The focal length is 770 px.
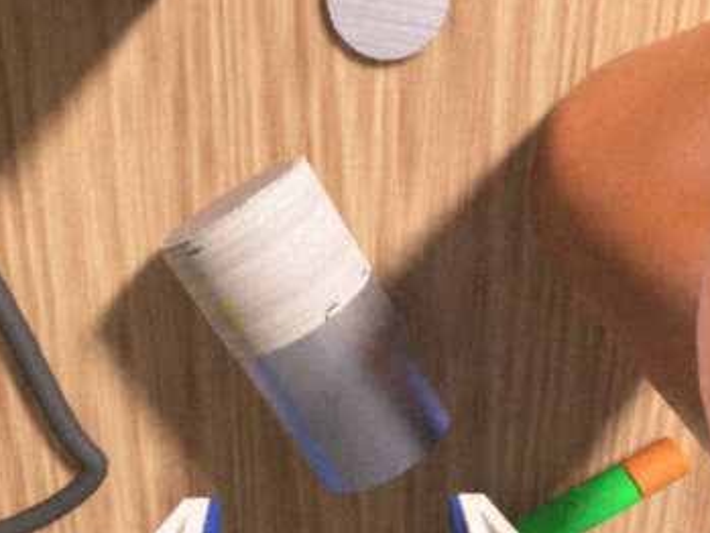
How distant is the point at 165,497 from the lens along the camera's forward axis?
0.180 meters

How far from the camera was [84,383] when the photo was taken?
171 mm

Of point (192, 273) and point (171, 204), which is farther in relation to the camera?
point (171, 204)

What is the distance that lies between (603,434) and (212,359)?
98 mm

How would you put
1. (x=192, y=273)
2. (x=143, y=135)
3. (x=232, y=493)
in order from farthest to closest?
(x=232, y=493)
(x=143, y=135)
(x=192, y=273)

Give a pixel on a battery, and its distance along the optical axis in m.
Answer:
(312,326), 0.140 m

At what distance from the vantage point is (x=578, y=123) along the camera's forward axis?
0.147 metres

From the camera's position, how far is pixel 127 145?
0.160 m

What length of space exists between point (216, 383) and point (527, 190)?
0.083m

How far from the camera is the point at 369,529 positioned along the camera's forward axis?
0.621ft

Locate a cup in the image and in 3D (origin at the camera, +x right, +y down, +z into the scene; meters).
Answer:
(670, 228), at (0.039, -0.005, 0.096)

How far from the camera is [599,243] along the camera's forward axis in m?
0.123

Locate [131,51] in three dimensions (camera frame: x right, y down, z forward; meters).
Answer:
(-0.045, -0.043, 0.156)

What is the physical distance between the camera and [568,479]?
0.635ft

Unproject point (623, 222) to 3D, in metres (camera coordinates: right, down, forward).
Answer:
(0.038, -0.006, 0.112)

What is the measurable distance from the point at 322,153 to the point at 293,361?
48 millimetres

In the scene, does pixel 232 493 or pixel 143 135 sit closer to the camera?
pixel 143 135

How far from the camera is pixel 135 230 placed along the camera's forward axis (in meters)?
0.165

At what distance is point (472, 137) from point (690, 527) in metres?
0.120
